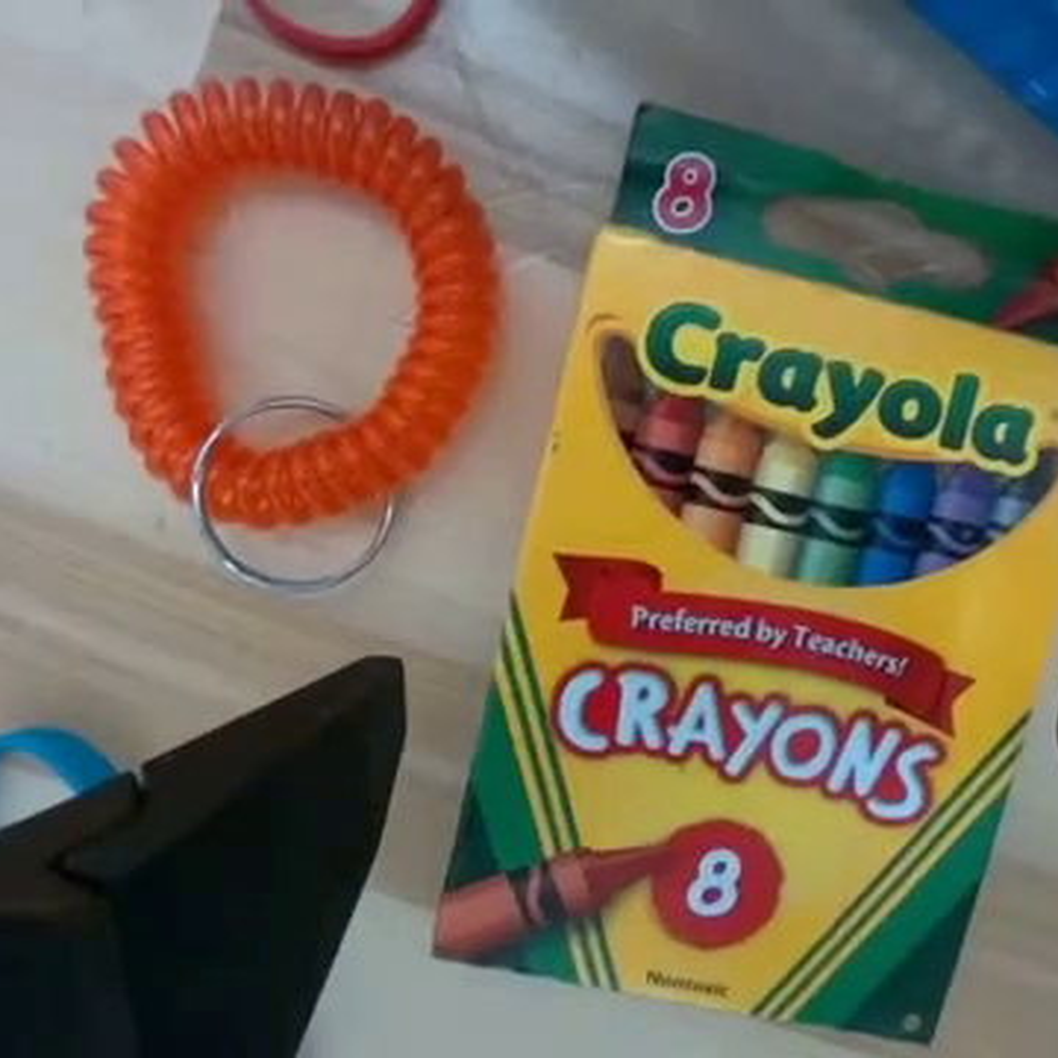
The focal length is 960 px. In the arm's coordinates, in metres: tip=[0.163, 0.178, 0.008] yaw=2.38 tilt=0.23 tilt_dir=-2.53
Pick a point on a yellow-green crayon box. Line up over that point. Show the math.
Yellow-green crayon box: at (809, 574)
Spot straight below the gripper: (726, 663)
Error right in the picture ≈ 0.011 m
Error up in the picture ≈ 0.012 m
Picture right, in the arm's axes = (cos(yaw), sin(yaw)) = (cos(2.38), sin(2.38)) = (-0.724, 0.690)
Picture up, in the arm's axes = (-sin(yaw), cos(yaw)) = (-0.690, -0.724)
Move = error right × picture right + error up × picture up = 0.011 × (-0.724, 0.690) + 0.012 × (-0.690, -0.724) = (-0.016, -0.001) m
New position = tip + move = (0.163, 0.178) + (-0.016, -0.001) = (0.147, 0.177) m
Length of the move = √((-0.016)² + (-0.001)²) = 0.016 m
Lined up already (within 0.02 m)? 0.016 < 0.02, so yes
